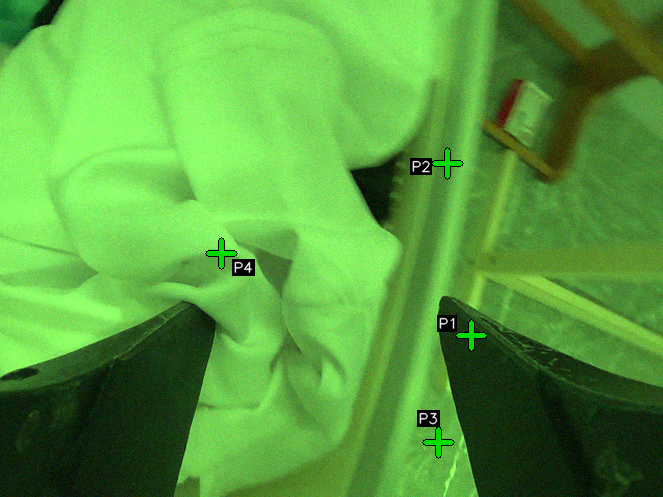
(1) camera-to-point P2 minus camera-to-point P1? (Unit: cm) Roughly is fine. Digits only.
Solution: 10
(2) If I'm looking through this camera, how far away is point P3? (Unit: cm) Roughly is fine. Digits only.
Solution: 42
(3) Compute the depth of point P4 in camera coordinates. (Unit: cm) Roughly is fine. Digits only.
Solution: 14
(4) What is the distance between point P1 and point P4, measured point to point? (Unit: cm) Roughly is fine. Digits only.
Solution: 8
